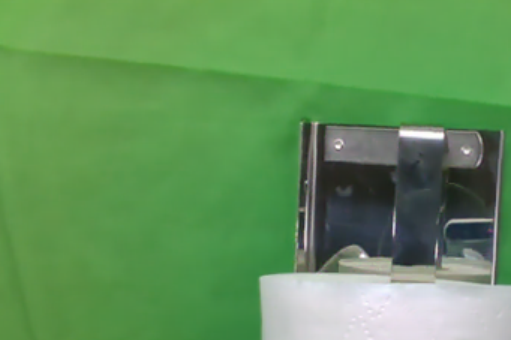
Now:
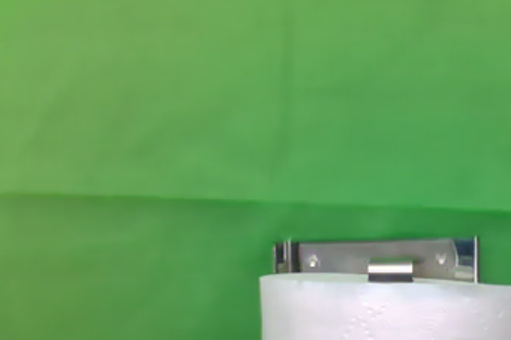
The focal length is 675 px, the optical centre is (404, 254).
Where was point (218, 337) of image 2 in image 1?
[238, 212]
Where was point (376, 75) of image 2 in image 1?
out of view
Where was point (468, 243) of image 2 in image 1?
[494, 136]
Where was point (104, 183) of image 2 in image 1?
[134, 49]
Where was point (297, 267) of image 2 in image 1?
[322, 150]
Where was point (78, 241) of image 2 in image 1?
[105, 106]
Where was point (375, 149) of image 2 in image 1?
[407, 35]
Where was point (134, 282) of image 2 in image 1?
[158, 151]
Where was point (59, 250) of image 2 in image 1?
[86, 114]
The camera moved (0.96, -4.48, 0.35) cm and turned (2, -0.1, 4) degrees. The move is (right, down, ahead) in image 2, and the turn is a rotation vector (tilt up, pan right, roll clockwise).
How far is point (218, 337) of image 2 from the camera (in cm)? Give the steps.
In image 1: (238, 212)
Lens distortion: small
Corrected for the turn = (238, 212) rotated by (-2, 0.1, -4) degrees = (238, 247)
Parallax in y = 247 - 337 = -90 px
Pixels from centre = 247 - 254 = -7 px
Depth = (focal length · move down - pixels from centre · move ahead) / parallax = (675 · (-4.48) - (-7) · 0.35) / (-90) = (-3024 - (-2.45)) / (-90) = -3021.55 / (-90) = 33.6 cm
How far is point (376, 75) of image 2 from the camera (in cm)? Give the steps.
In image 1: out of view, so can't triangulate
Depth by eye ≈ 34.0 cm
